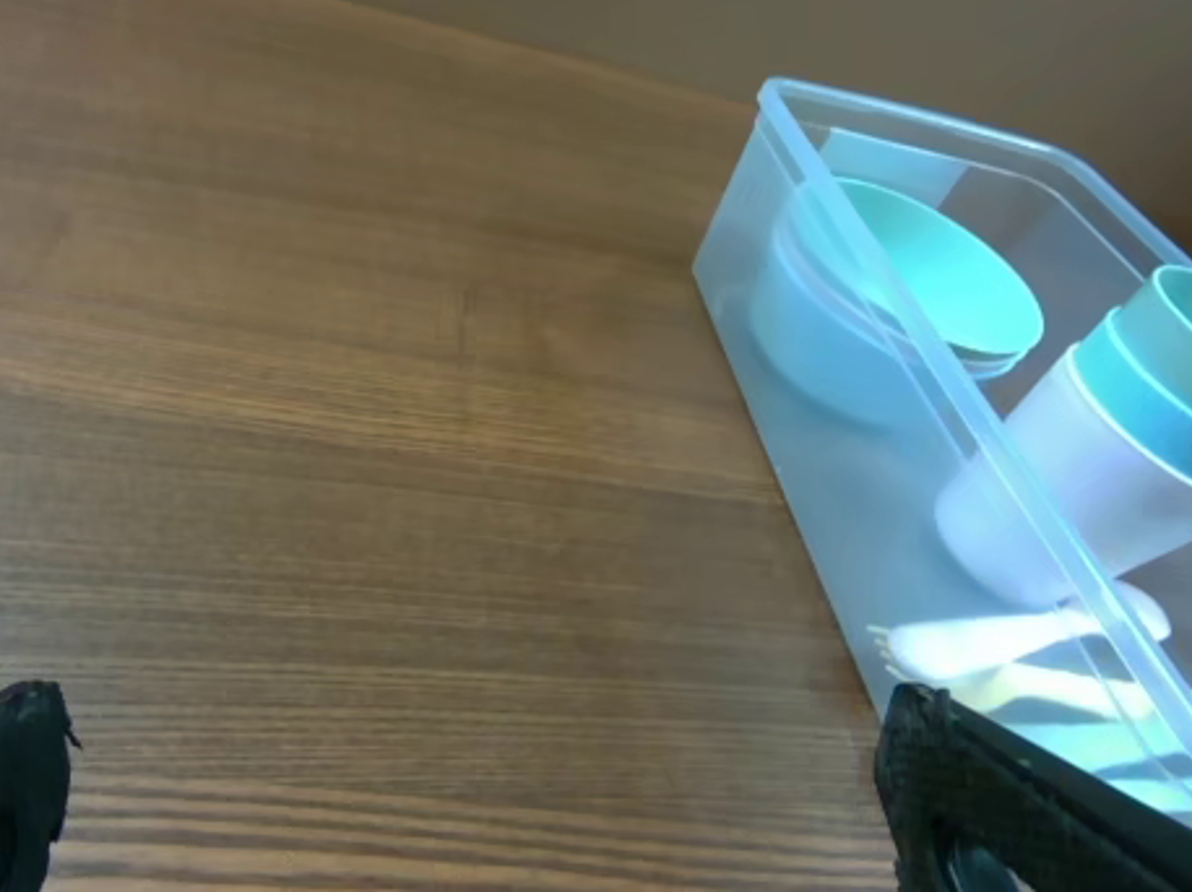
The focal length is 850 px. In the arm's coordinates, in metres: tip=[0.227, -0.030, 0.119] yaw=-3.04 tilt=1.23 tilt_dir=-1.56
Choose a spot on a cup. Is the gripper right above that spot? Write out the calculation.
Cup: at (1138, 511)
Spot straight below the gripper: below the image
Gap right in the image ~ 0.251 m
Gap up in the image ~ 0.134 m
Image right, in the arm's axes = (cos(yaw), sin(yaw)) = (cos(-3.04), sin(-3.04)) = (-0.995, -0.101)
Image up, in the arm's axes = (-sin(yaw), cos(yaw)) = (0.101, -0.995)
Move = gap right * image right + gap up * image up = 0.251 * (-0.995, -0.101) + 0.134 * (0.101, -0.995) = (-0.236, -0.159) m
New position = tip + move = (0.227, -0.030) + (-0.236, -0.159) = (-0.009, -0.189) m
Length of the move = sqrt((-0.236)**2 + (-0.159)**2) = 0.285 m
Lined up (within 0.02 m)? 0.285 >= 0.02, so no
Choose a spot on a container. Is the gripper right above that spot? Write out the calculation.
Container: at (860, 474)
Spot straight below the gripper: below the image
Gap right in the image ~ 0.162 m
Gap up in the image ~ 0.148 m
Image right, in the arm's axes = (cos(yaw), sin(yaw)) = (cos(-3.04), sin(-3.04)) = (-0.995, -0.101)
Image up, in the arm's axes = (-sin(yaw), cos(yaw)) = (0.101, -0.995)
Move = gap right * image right + gap up * image up = 0.162 * (-0.995, -0.101) + 0.148 * (0.101, -0.995) = (-0.146, -0.164) m
New position = tip + move = (0.227, -0.030) + (-0.146, -0.164) = (0.081, -0.194) m
Length of the move = sqrt((-0.146)**2 + (-0.164)**2) = 0.220 m
Lined up (within 0.02 m)? 0.220 >= 0.02, so no
